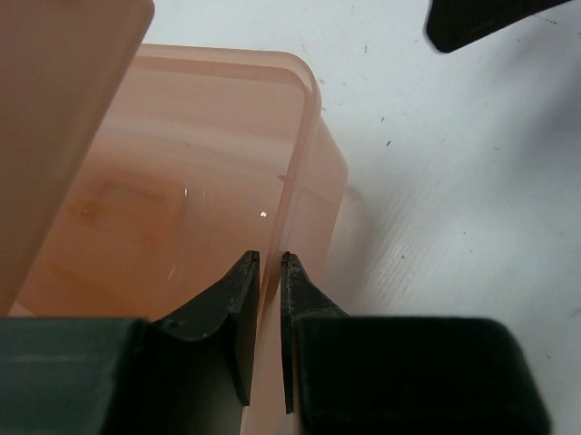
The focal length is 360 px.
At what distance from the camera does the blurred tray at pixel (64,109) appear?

Maybe 102 millimeters.

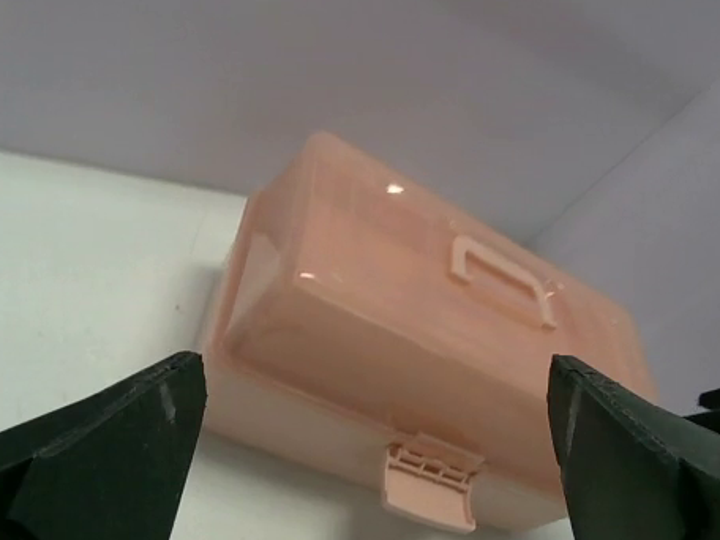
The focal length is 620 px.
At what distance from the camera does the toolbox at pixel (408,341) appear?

Maybe 443 millimeters.

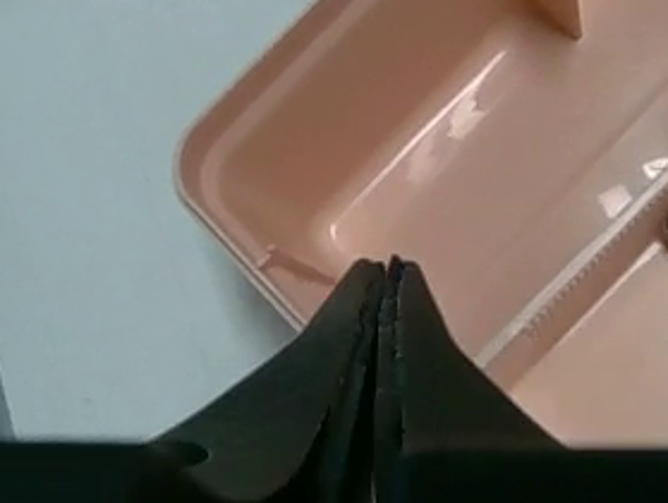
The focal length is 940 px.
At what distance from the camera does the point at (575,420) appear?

Maybe 245 millimeters.

